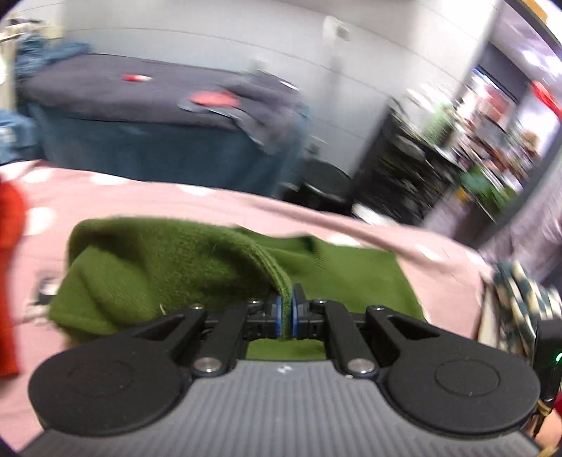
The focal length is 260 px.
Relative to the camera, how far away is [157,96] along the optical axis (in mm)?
759

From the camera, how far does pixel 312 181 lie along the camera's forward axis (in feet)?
3.647

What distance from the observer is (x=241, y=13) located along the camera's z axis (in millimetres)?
1031

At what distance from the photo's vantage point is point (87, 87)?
30.23 inches

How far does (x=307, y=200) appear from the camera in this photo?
111.2 centimetres

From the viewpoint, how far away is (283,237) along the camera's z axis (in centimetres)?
45.5

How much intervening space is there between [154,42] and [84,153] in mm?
869

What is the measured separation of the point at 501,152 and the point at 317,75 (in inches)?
137.37

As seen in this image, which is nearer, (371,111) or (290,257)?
(290,257)

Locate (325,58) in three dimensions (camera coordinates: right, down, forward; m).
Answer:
(0.216, -0.860, 1.119)

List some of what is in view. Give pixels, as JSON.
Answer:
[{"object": "sleeve cuff", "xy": [281, 281]}]

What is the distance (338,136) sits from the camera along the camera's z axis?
136.8 cm

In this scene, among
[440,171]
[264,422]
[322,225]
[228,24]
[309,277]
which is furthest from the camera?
[228,24]

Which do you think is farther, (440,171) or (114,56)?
(114,56)

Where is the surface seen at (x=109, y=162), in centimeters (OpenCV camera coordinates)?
(-73.9, -27.9, 90.7)

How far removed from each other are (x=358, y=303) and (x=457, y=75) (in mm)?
1345

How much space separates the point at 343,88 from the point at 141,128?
98.8 cm

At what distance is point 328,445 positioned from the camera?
0.036m
